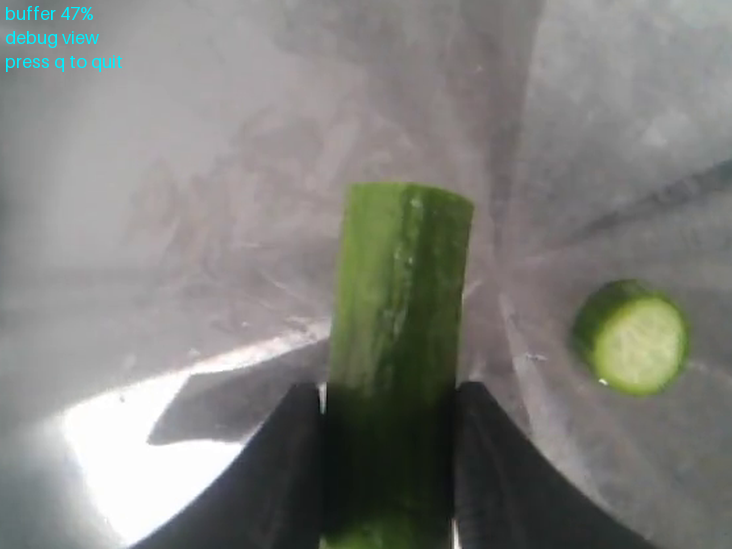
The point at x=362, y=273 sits 0.111 m from the camera.
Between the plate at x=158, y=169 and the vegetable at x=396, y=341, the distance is 0.082 m.
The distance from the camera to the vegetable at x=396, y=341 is 0.108 m.
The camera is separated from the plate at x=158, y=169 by 0.156 m.
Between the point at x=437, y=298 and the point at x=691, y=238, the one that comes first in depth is the point at x=437, y=298.
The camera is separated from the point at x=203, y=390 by 0.154 m.
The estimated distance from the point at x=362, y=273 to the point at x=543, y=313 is 0.065 m.
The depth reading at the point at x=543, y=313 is 0.158 m.
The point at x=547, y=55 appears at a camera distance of 0.157 m.
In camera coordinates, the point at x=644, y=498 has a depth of 0.154 m.
